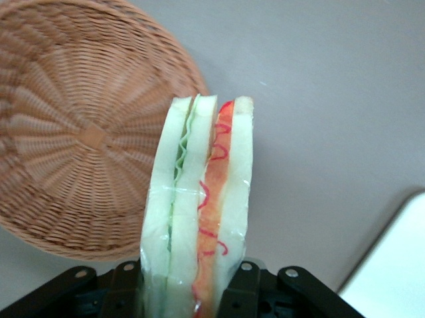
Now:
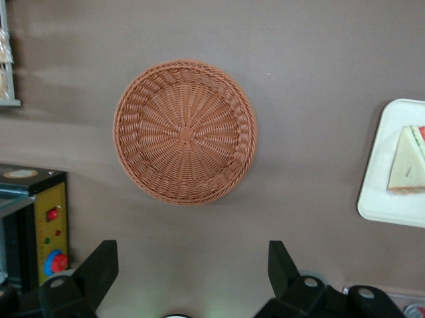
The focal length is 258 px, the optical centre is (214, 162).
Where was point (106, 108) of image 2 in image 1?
out of view
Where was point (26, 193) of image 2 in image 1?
out of view
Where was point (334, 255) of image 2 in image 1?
out of view
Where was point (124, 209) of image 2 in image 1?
out of view
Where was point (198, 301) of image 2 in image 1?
out of view
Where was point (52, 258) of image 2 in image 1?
out of view
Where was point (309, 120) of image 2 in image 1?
[299, 178]
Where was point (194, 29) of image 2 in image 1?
out of view
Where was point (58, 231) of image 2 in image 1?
out of view
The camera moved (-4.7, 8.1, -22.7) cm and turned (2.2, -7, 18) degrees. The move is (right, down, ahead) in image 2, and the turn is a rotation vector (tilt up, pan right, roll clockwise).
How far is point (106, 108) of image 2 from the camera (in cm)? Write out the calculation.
Match in image 1: out of view, so can't triangulate
Depth by eye ≈ 57.3 cm
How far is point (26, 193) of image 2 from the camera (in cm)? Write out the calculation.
Match in image 1: out of view, so can't triangulate
Depth by eye ≈ 49.8 cm
